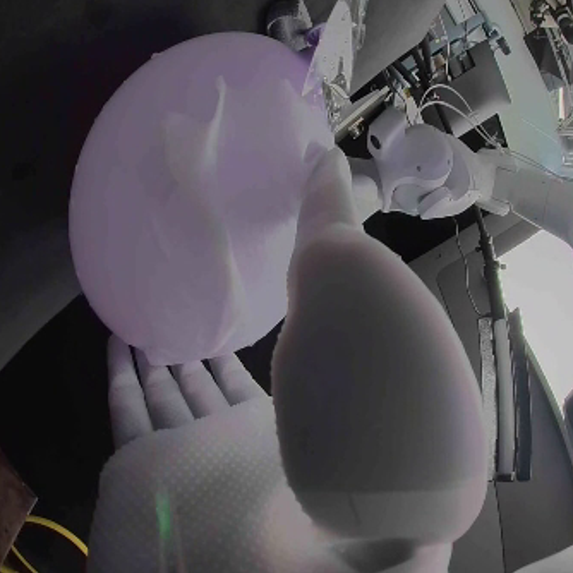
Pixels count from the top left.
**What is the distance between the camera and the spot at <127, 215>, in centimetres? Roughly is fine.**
8 centimetres

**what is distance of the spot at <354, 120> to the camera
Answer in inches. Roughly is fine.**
46 inches

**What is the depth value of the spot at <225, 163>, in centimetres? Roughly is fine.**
8 centimetres

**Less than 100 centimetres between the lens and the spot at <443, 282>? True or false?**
False

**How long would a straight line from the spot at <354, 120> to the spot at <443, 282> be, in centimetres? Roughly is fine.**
164 centimetres

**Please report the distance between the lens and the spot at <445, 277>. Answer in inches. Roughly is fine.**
80 inches

